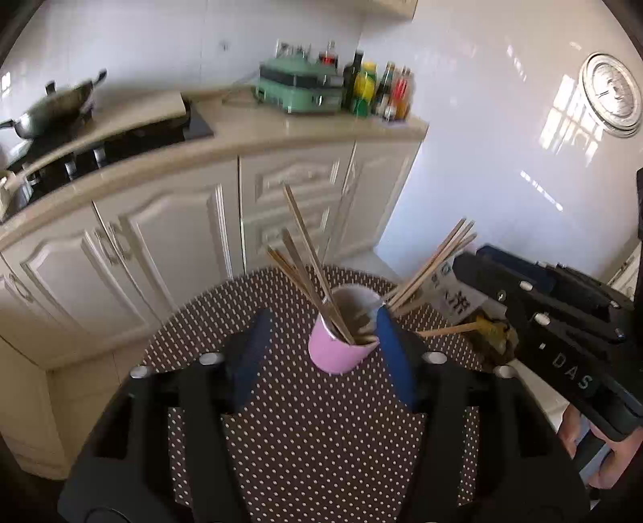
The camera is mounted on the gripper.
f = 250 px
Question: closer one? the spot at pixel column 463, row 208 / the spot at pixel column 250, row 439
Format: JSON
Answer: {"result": "spot at pixel column 250, row 439"}

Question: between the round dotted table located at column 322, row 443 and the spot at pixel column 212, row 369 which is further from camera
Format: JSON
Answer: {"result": "round dotted table located at column 322, row 443"}

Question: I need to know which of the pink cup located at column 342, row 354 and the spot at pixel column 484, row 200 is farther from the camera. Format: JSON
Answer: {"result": "spot at pixel column 484, row 200"}

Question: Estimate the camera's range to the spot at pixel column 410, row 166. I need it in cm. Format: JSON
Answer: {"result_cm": 105.0}

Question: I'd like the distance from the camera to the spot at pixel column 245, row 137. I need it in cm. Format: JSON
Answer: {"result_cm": 57.6}

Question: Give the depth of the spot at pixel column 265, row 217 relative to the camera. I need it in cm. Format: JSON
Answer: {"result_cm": 78.0}

